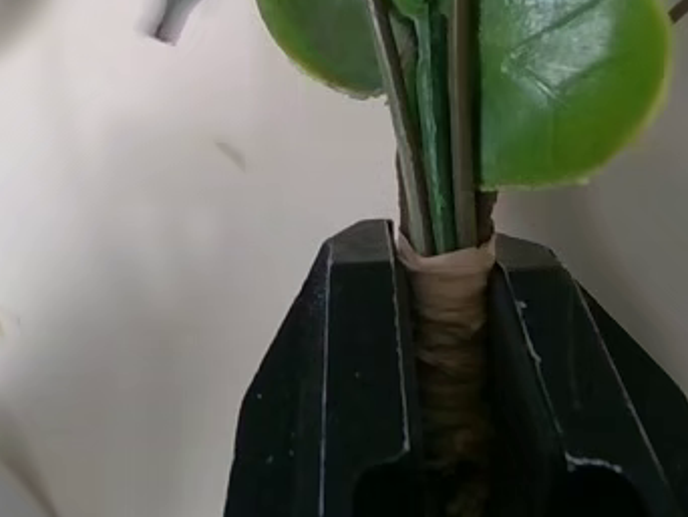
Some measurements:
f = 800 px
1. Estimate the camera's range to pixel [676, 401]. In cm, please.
It's roughly 7.0 centimetres from the lens.
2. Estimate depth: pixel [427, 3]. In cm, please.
Estimated at 7.7 centimetres.
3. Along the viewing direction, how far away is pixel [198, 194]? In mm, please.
165 millimetres, roughly.
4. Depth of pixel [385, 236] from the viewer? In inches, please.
About 3.5 inches.
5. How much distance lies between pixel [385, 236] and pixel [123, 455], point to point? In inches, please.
approx 4.4 inches
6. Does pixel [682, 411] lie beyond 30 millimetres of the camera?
Yep.
